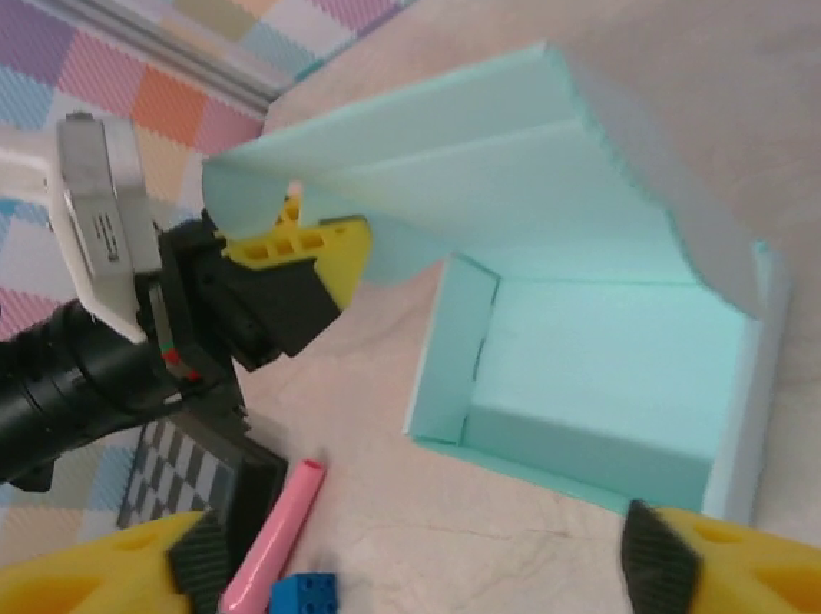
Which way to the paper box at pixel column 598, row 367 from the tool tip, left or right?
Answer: right
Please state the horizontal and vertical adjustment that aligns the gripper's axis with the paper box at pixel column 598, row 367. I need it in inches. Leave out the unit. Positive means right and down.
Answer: (3.4, 2.5)
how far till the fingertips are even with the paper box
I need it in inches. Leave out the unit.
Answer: 6.6
